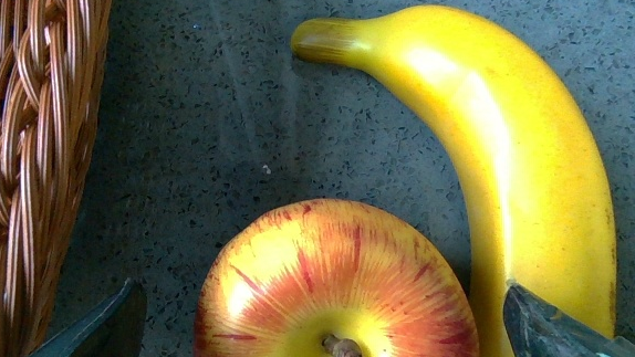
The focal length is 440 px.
**Question:** Which would be the incorrect pick if the instruction was 'take the one on the right in this view', the apple or the banana?
**Answer:** the apple

**Question:** Suppose the image is mirrored so that its top and bottom trade places. Is the banana then on the right or left side?
**Answer:** right

**Question:** Suppose the image is rotated 180 degrees. Which of the apple or the banana would end up nearer the top edge?
**Answer:** the apple

**Question:** Would it be wrong to say the part of the wicker basket near (19,3) is in the left half of the picture?
**Answer:** no

